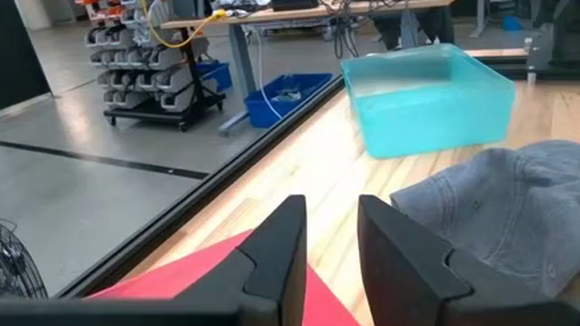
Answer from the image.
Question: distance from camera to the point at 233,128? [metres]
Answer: 2.99 m

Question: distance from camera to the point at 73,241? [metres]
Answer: 2.07 m

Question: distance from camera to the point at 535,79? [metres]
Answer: 0.67 m

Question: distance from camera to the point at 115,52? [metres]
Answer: 3.11 m

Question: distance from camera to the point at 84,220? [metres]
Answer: 2.24 m

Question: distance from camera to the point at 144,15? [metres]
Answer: 2.69 m

